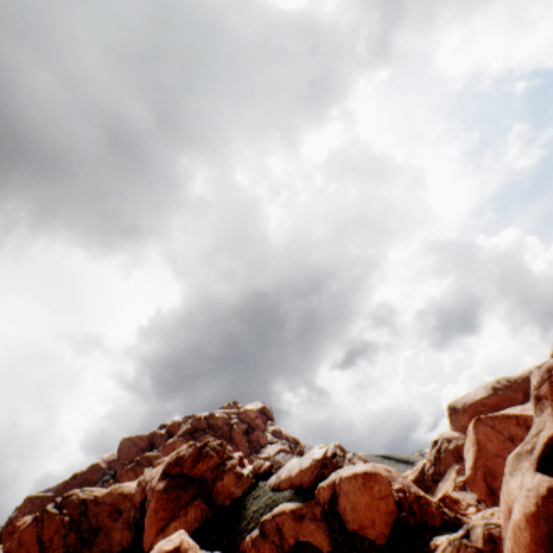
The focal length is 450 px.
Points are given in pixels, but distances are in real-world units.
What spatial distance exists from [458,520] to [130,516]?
1712 inches

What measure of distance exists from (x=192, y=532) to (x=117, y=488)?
21.7 metres

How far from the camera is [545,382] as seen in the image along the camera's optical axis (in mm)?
16759

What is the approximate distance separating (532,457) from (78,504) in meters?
65.3

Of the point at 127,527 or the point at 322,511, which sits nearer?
the point at 322,511

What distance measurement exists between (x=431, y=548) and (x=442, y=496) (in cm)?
1876

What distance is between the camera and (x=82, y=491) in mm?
65970

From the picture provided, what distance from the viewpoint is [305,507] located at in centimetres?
3867

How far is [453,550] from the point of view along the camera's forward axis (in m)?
29.1

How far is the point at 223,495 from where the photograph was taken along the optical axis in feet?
164

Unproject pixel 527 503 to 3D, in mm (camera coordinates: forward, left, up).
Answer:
(11491, -6348, -5693)

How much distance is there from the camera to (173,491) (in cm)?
5132

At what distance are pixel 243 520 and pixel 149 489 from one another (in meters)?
16.2

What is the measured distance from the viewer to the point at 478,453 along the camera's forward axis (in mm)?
58689

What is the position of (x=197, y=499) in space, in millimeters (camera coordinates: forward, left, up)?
(50379, 8585, -24113)

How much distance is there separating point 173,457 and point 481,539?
3776 centimetres

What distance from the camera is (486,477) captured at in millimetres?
56527

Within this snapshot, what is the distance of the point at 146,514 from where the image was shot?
52.6 m

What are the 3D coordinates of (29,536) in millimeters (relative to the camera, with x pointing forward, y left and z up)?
(61217, 32172, -33831)

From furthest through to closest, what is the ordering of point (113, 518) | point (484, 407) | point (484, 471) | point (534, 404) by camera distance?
point (484, 407)
point (113, 518)
point (484, 471)
point (534, 404)

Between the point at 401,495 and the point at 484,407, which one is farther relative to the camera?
the point at 484,407

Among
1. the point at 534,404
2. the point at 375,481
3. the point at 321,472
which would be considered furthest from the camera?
the point at 321,472

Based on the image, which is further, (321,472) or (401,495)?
(321,472)
